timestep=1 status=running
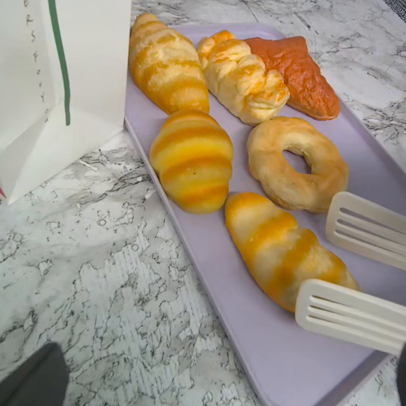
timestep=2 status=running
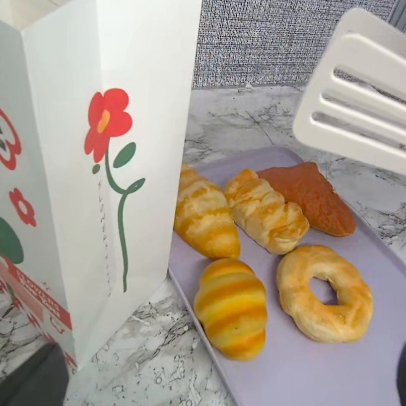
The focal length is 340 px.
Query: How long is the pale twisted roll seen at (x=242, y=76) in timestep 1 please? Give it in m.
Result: The length of the pale twisted roll seen at (x=242, y=76) in timestep 1 is about 0.109 m.
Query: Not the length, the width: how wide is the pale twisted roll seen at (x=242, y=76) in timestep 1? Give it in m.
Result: Edge to edge, the pale twisted roll seen at (x=242, y=76) in timestep 1 spans 0.060 m.
